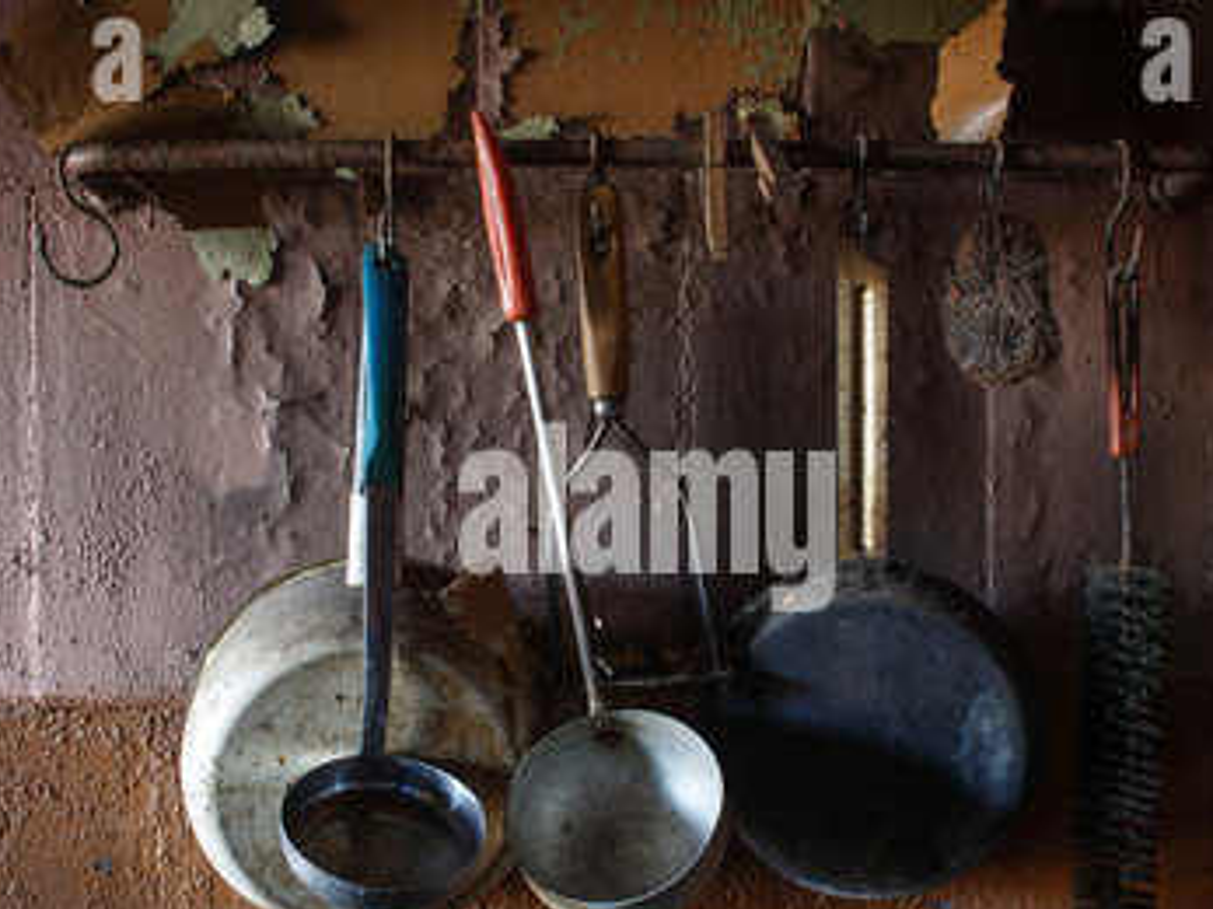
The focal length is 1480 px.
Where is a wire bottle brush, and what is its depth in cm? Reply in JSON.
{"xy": [1123, 718], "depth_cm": 75.4}
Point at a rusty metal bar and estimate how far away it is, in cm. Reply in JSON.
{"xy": [634, 159], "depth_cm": 73.6}
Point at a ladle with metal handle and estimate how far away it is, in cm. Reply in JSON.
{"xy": [599, 763], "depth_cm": 75.3}
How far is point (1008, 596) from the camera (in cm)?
81.0
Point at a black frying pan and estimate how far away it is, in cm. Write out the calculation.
Pixel: (875, 683)
Opposite edges: (854, 242), (882, 893)
Size in pixels = √((882 − 854)² + (893 − 242)²) = 652 px
Real size ≈ 33.4 cm
Depth = focal length × real size ÷ size in pixels = 1480 × 33.4 ÷ 652 = 75.8 cm
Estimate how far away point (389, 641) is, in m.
0.70
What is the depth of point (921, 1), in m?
0.80
